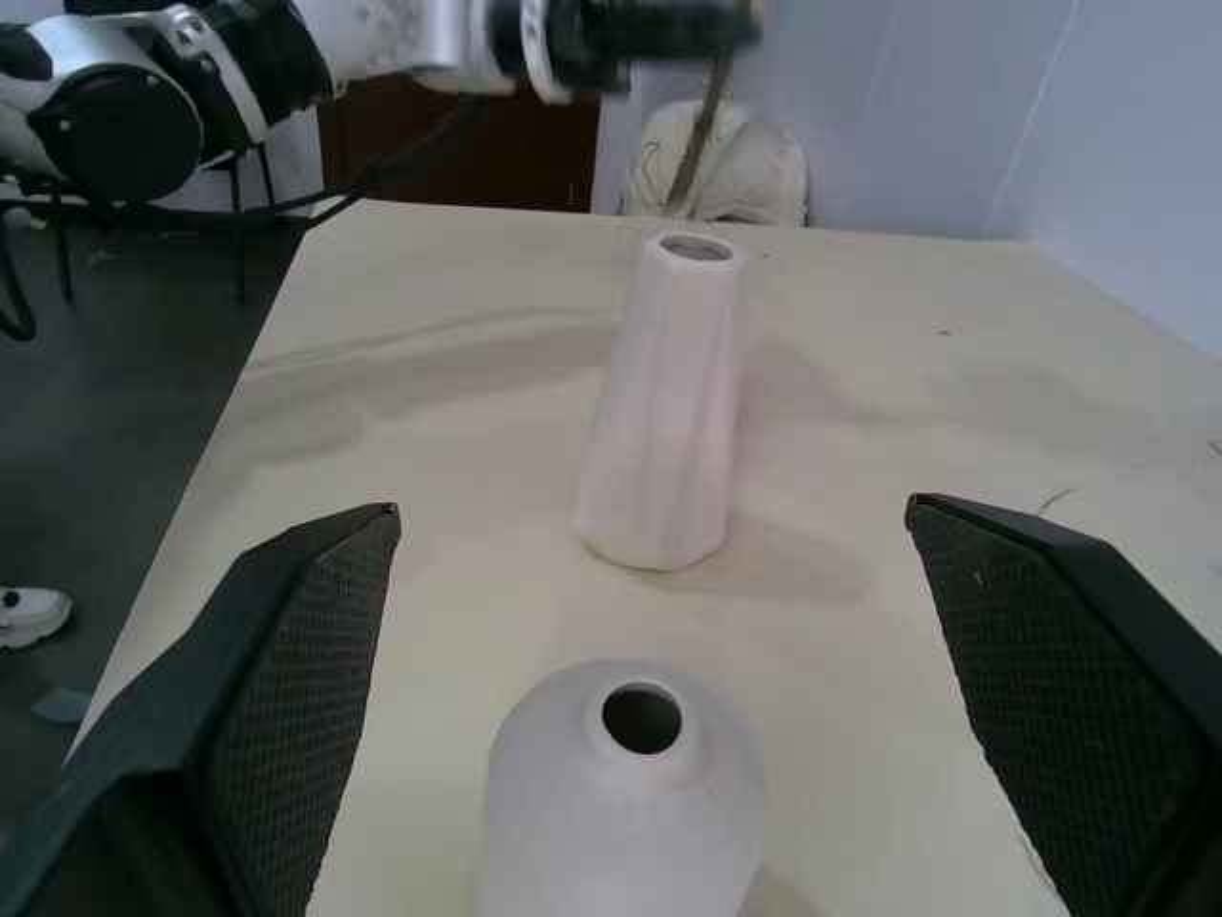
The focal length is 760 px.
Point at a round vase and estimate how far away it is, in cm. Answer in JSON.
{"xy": [621, 805], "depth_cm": 16.0}
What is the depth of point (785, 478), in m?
0.41
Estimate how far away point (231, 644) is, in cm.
6.4
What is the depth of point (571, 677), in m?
0.18
